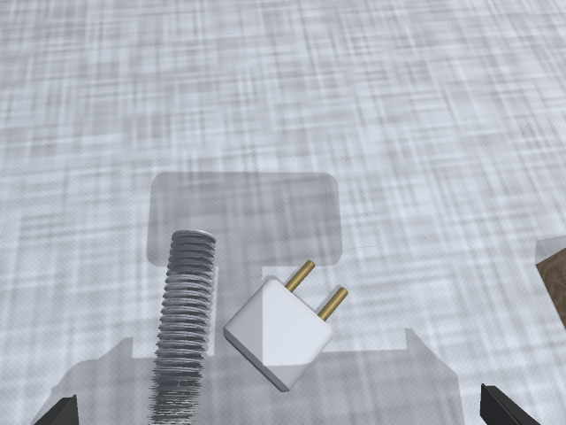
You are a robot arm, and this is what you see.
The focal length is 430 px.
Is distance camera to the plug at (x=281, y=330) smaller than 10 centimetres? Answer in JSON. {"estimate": false}
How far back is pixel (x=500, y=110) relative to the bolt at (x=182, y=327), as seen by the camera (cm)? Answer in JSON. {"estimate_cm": 8.4}
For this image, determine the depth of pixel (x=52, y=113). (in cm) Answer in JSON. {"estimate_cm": 23.9}
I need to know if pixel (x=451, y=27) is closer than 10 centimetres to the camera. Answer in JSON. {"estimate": false}
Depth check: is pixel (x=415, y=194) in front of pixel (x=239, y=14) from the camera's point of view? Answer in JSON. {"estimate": true}
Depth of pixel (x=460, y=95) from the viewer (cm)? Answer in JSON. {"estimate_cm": 25.5}
